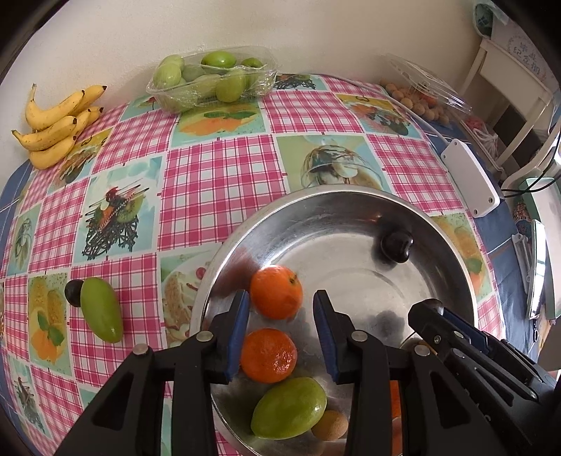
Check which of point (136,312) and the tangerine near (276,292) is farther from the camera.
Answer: point (136,312)
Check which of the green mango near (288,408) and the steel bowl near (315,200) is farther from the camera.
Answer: steel bowl
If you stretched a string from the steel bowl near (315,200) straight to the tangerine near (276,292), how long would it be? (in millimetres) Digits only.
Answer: 77
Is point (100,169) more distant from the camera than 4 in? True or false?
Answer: True.
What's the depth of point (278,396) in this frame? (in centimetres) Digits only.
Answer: 10.6
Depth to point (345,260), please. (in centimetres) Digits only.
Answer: 17.3
